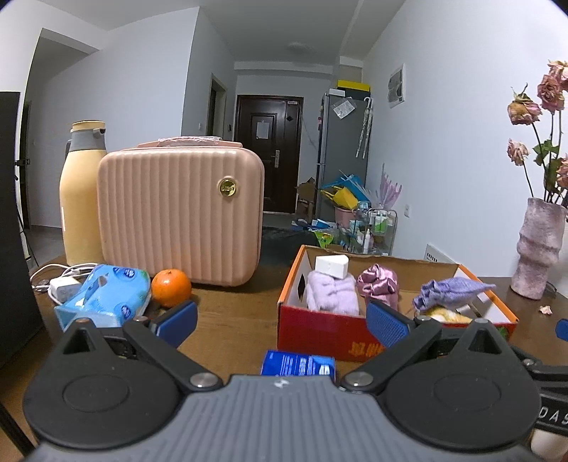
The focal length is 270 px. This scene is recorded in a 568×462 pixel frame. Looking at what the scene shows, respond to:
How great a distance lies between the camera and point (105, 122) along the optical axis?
2.245 m

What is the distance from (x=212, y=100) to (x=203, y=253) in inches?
141.60

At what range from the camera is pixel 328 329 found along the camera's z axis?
0.905ft

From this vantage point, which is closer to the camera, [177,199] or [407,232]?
[177,199]

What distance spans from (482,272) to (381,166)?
1677mm

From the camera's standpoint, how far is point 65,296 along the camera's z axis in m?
0.304

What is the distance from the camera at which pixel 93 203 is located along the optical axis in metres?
0.415

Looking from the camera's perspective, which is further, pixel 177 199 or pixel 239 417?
pixel 177 199

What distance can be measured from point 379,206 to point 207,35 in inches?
106.76

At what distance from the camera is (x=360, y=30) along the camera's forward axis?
2156 mm

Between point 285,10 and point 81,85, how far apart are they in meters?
2.536

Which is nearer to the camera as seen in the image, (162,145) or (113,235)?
(113,235)

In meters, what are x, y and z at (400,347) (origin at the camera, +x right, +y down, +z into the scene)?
(0.037, 0.035, 0.073)

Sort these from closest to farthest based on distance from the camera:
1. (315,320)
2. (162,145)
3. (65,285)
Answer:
(315,320)
(65,285)
(162,145)

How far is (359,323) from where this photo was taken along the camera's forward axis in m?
0.267

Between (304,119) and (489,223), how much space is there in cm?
395.3

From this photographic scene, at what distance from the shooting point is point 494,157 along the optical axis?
0.809 meters

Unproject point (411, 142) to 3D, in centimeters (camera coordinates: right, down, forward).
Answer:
(92.6, -68.4, 166.5)

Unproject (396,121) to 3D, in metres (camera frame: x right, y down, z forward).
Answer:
(0.949, -0.974, 1.935)

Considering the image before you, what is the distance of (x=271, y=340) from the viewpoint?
1.054 feet

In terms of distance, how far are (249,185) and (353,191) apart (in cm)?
223.5

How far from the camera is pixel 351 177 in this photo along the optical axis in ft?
8.170

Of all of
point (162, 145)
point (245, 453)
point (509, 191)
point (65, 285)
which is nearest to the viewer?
point (245, 453)
